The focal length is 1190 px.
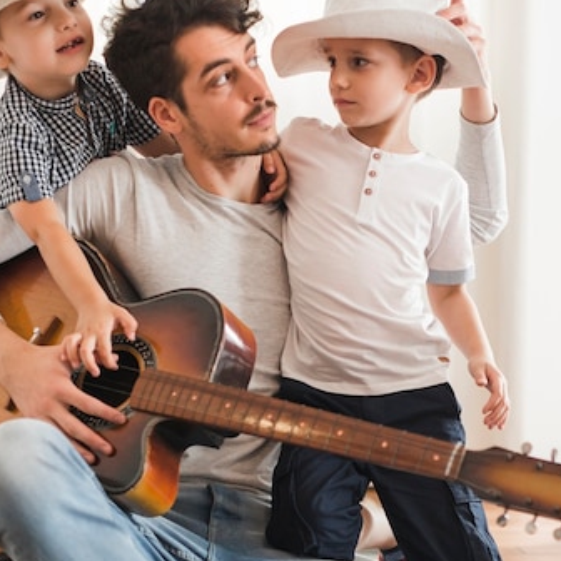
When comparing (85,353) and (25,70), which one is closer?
(85,353)

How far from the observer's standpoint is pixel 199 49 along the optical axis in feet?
5.65

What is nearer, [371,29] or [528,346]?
[371,29]

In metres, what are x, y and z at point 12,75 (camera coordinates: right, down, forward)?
(-0.41, -0.31, 1.86)

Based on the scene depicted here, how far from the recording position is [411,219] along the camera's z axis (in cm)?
170

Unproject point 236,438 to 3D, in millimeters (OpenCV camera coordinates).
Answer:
(-63, 224, 1680)

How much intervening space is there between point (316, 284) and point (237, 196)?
0.64 feet

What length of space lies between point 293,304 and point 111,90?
1.55 ft

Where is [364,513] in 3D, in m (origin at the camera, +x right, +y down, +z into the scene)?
(0.14, 0.38, 1.94)

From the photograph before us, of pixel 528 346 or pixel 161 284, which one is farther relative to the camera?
pixel 528 346

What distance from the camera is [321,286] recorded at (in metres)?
1.66

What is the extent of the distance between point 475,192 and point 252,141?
40 centimetres

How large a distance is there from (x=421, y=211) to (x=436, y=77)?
208mm

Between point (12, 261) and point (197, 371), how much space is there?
1.43 ft

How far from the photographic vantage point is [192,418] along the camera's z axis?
1414mm

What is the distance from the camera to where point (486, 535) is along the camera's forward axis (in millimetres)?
1565

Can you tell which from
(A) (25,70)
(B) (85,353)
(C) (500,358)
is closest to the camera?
(B) (85,353)

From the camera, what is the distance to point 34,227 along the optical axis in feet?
5.37

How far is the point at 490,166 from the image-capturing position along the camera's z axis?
1.86 metres

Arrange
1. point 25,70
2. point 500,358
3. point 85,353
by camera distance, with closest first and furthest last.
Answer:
1. point 85,353
2. point 25,70
3. point 500,358

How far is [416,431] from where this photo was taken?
161 centimetres

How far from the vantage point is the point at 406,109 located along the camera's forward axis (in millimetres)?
1756

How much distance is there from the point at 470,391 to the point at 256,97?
5.54 feet
